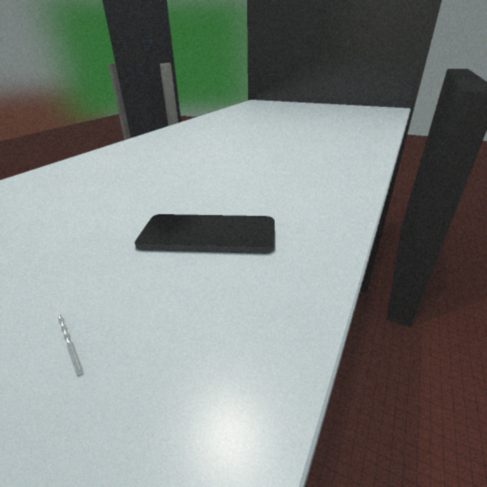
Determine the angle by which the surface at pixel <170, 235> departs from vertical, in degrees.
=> 90
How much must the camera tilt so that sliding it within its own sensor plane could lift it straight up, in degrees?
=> 32
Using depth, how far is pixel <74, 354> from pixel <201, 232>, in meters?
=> 0.174
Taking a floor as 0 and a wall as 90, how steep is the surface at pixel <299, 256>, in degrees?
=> 0
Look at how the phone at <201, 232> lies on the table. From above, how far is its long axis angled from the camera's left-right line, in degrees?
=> 4
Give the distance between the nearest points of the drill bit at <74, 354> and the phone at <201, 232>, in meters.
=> 0.102
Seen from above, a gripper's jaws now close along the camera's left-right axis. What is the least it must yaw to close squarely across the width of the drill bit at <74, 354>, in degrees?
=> 37
